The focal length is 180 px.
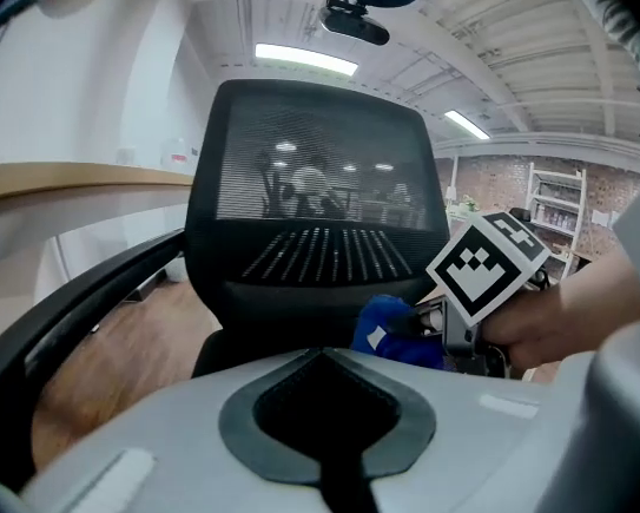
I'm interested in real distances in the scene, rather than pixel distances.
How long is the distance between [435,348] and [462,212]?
2.951m

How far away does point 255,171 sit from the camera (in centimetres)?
27.3

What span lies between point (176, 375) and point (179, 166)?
6.246ft

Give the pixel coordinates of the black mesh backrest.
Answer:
[316, 190]

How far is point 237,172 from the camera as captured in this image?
0.264 metres

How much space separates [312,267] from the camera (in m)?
0.314

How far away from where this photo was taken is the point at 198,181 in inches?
9.46

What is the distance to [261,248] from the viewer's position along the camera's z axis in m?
0.276

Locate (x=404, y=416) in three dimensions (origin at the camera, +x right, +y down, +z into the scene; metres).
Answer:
(0.029, 0.053, 0.043)

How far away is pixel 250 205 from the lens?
0.881 feet

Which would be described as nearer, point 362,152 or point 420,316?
point 420,316

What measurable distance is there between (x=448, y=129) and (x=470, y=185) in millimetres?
1397

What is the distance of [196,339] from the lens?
0.795 m

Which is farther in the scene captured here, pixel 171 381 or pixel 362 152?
pixel 171 381

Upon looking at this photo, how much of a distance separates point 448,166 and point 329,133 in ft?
16.715

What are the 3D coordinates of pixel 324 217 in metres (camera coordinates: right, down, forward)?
(0.008, -0.068, 0.308)

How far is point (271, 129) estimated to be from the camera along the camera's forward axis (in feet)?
0.941

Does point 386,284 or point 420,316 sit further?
point 386,284
